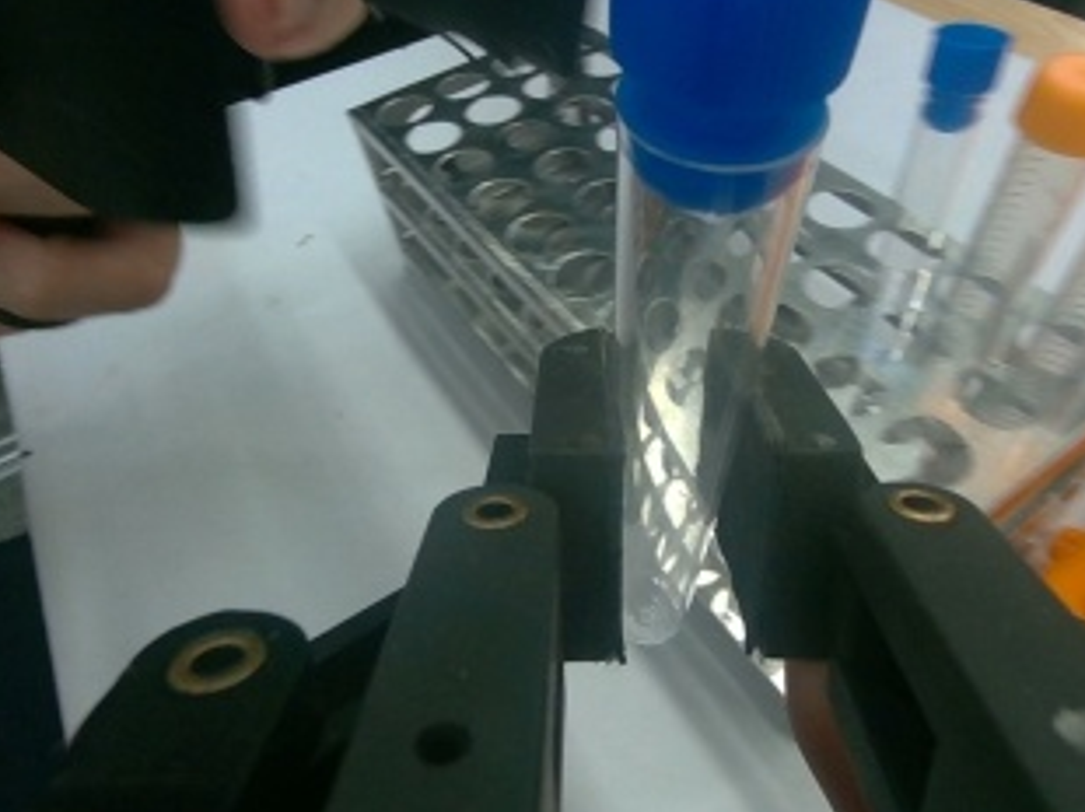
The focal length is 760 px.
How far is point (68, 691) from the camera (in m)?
0.216
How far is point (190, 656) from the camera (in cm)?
5.7
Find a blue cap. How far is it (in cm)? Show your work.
Pixel: (971, 43)
Edges: (928, 70), (993, 83)
Span in the image = √((993 − 928)² + (83 − 70)²) = 66 px
Actual span ≈ 1.4 cm
Depth = focal length × actual span ÷ span in the image = 760 × 1.4 ÷ 66 = 16.1 cm
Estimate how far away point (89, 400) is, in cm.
28.9
